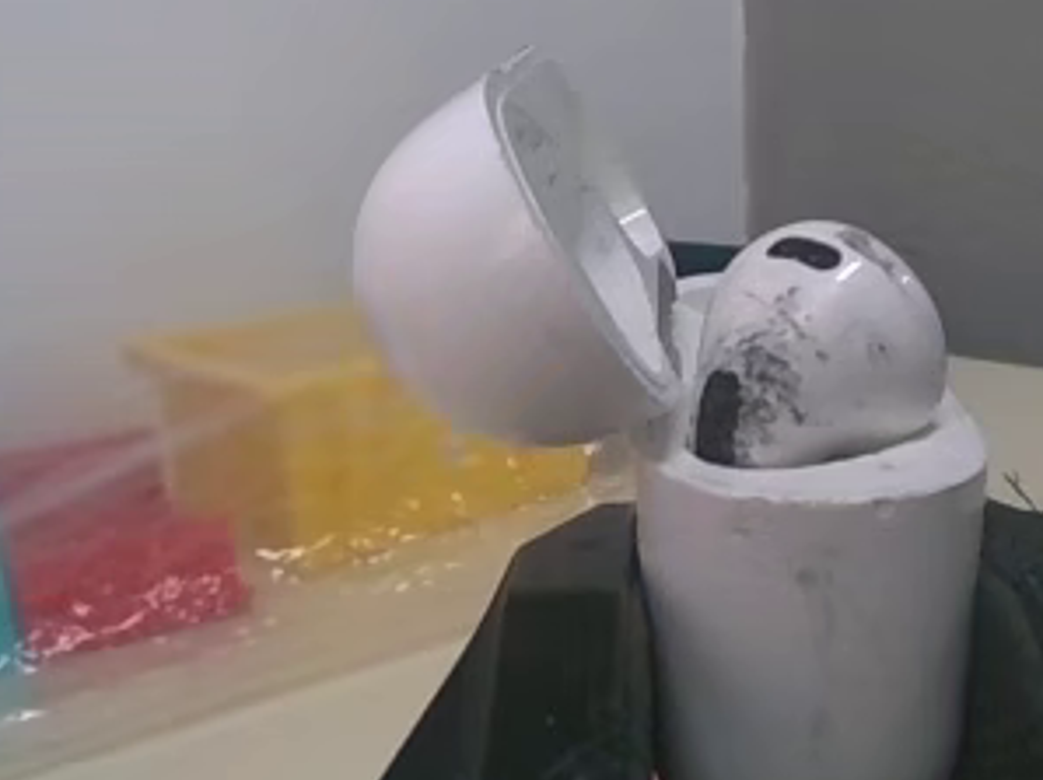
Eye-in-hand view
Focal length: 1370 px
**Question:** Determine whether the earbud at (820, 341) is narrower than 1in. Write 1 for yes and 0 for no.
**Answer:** 1

